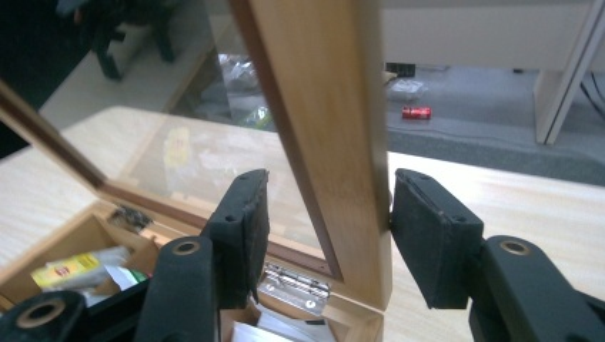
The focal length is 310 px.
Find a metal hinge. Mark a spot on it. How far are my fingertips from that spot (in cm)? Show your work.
Where the fingertips would meet: pixel (326, 189), depth ~ 11.2 cm
Metal hinge: pixel (286, 285), depth ~ 16.3 cm
Forward = object depth - fingertip depth = 16.3 - 11.2 = 5.1 cm
Right of the fingertips ~ -1.7 cm
Down from the fingertips ~ 5.4 cm
Total distance = sqrt(forward**2 + right**2 + down**2) = sqrt(5.1**2 + (-1.7)**2 + 5.4**2) = 7.6 cm
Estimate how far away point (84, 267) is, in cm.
20.1
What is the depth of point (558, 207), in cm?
27.4
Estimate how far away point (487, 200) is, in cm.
29.0
